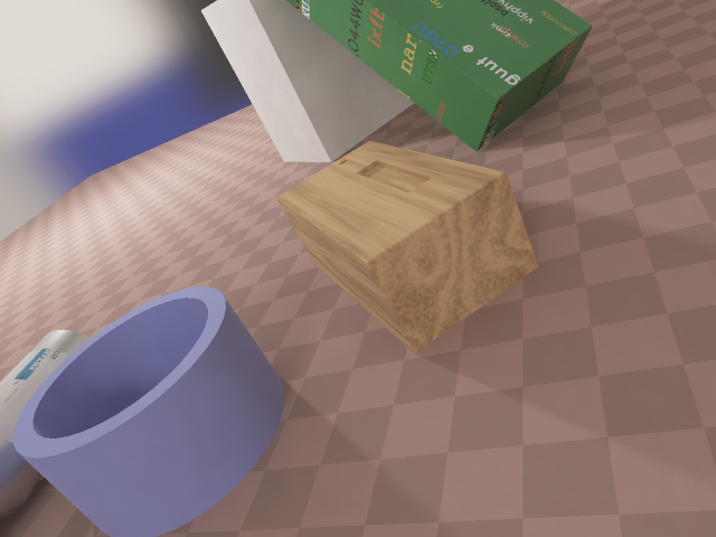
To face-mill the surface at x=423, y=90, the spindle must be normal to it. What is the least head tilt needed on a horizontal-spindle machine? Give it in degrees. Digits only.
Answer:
0
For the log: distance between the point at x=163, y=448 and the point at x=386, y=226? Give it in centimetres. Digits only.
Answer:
11.3
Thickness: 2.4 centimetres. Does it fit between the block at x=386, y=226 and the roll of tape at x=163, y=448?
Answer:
yep
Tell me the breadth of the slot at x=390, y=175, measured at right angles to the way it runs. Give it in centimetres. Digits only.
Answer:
1.3
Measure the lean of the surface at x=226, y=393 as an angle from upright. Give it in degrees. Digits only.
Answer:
0
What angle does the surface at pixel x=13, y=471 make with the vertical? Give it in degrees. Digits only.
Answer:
1
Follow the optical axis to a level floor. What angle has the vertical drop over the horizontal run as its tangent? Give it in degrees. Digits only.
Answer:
27
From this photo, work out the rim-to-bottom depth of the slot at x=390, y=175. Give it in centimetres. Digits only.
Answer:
0.3
